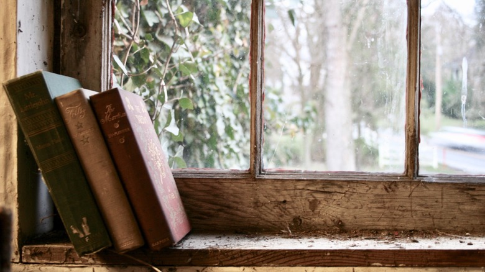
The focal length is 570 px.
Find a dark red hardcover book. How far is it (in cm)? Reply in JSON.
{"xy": [142, 166], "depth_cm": 62.1}
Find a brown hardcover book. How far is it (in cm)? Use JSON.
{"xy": [99, 169], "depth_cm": 61.7}
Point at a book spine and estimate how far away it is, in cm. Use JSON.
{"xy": [58, 158], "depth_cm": 61.2}
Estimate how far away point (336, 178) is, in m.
0.74
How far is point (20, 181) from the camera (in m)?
0.67
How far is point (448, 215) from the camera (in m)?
0.73
